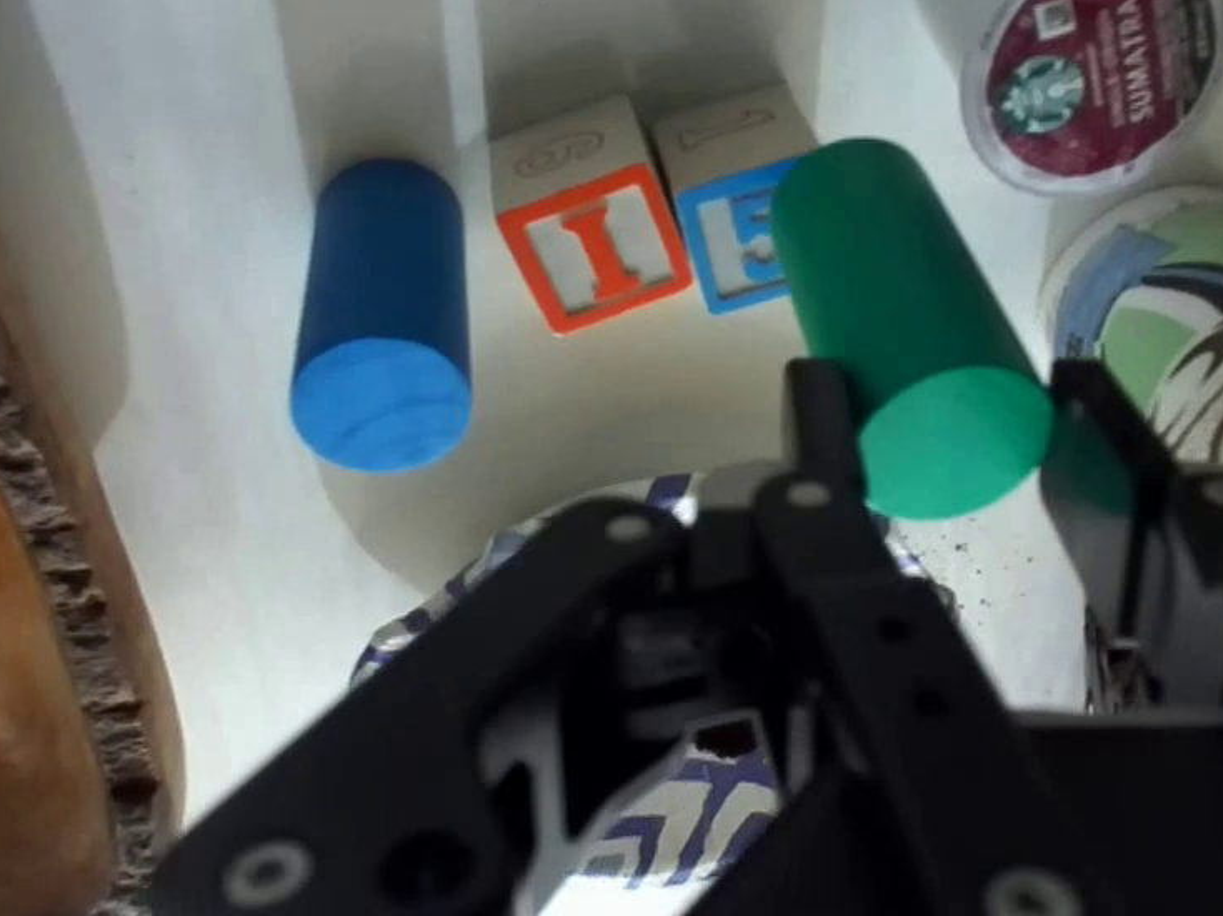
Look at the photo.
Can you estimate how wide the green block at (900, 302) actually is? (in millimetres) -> 25
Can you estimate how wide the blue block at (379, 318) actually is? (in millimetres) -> 27
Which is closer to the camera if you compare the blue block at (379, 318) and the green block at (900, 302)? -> green block
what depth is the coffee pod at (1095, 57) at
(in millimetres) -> 204
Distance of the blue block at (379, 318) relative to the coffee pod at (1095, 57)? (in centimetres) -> 12.6
